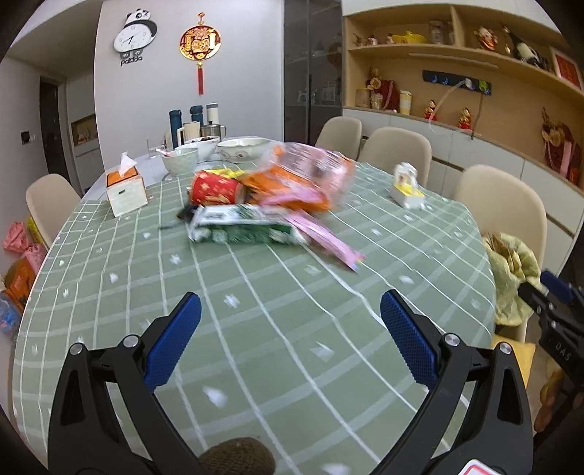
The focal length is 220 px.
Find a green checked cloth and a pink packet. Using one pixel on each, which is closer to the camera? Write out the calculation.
Green checked cloth: pixel (291, 360), depth ≈ 16.5 cm
Pink packet: pixel (301, 220), depth ≈ 29.5 cm
Comparison: 16.5 < 29.5
Answer: green checked cloth
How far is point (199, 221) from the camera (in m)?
0.289
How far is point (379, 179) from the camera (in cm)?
55.4
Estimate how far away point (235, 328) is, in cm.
19.1
